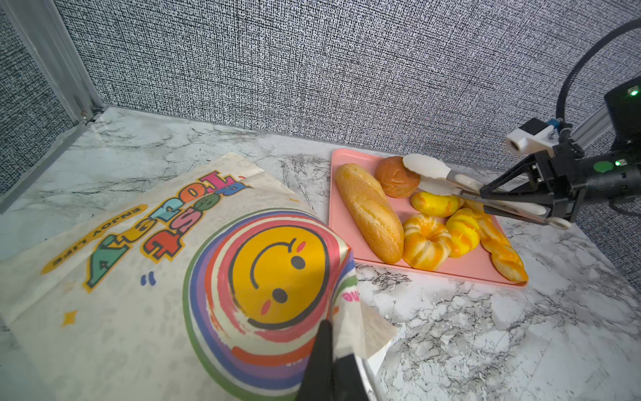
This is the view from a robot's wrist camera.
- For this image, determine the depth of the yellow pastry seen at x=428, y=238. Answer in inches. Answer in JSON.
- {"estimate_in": 15.1}
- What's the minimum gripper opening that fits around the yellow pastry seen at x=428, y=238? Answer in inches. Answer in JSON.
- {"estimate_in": 3.1}
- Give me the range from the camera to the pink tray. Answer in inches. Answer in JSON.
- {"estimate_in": 16.1}
